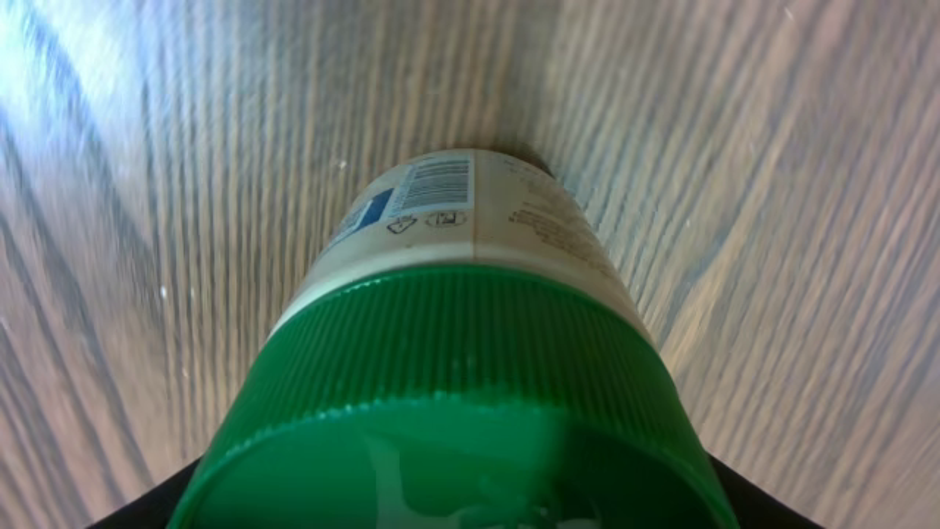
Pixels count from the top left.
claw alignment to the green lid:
Left: 0.0 cm and up: 3.9 cm.
